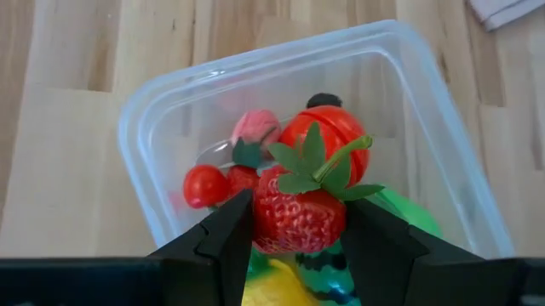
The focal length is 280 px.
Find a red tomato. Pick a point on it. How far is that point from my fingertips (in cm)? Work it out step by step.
Where the fingertips would meet: pixel (300, 204), depth ≈ 11.0 cm
Red tomato: pixel (205, 182), depth ≈ 15.4 cm
Forward = object depth - fingertip depth = 15.4 - 11.0 = 4.4 cm
Right of the fingertips ≈ -4.9 cm
Down from the fingertips ≈ -0.4 cm
Total distance = √(forward² + right² + down²) = √(4.4² + (-4.9)² + (-0.4)²) = 6.6 cm
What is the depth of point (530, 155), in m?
0.281
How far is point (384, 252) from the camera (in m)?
0.069
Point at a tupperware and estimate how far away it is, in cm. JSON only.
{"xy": [366, 63], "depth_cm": 23.2}
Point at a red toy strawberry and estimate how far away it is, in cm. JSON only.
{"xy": [301, 192], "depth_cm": 8.9}
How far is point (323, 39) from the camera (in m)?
0.221
